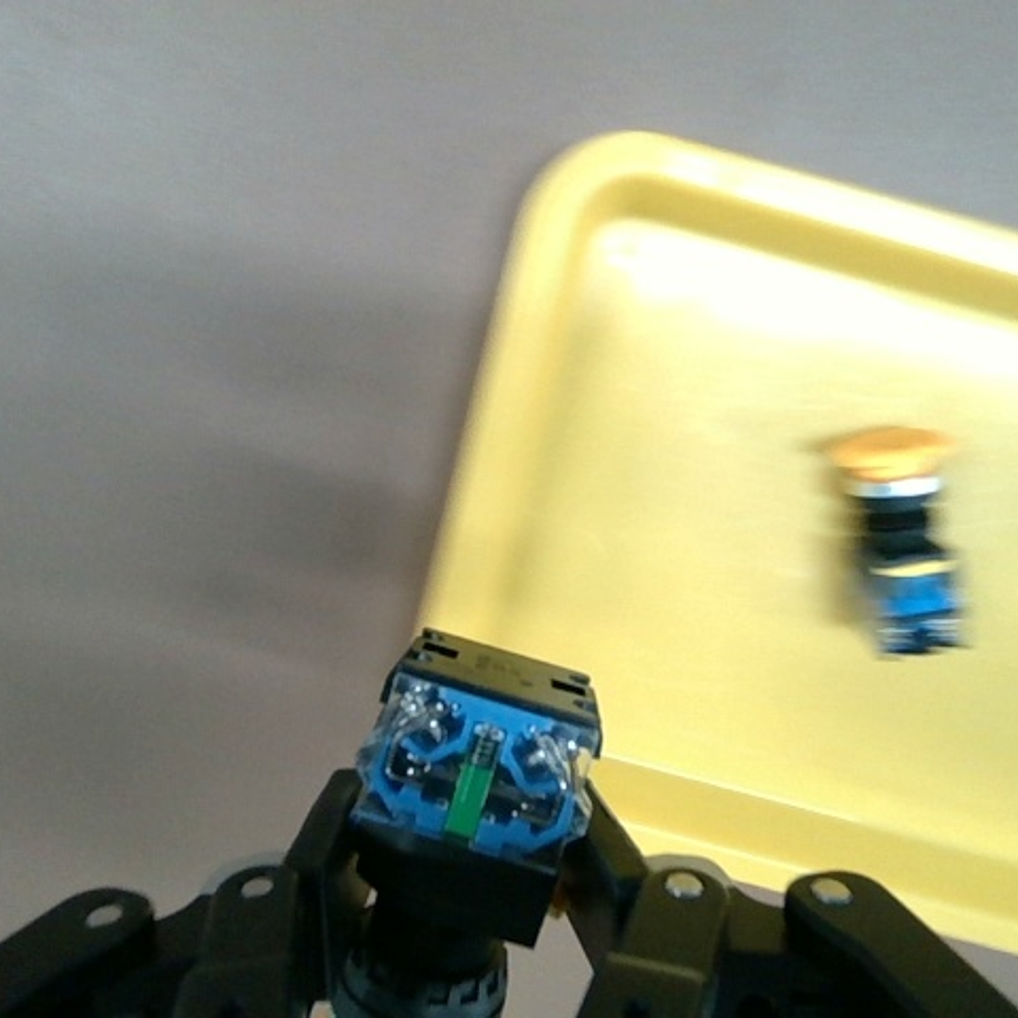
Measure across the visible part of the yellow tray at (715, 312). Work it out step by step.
True span ≈ 25.8 cm
Edge pixels: (774, 886), (949, 217)
Apparent span = √((949 - 774)² + (886 - 217)²) = 692 px
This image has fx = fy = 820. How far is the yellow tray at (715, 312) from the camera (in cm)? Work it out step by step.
Distance = focal length · true span / apparent span = 820 · 25.8 / 692 = 30.6 cm
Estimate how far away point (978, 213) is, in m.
0.290
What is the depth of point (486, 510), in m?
0.300
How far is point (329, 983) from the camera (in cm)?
12.5
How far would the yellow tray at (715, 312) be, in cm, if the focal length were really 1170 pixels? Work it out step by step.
Distance = focal length · true span / apparent span = 1170 · 25.8 / 692 = 43.6 cm
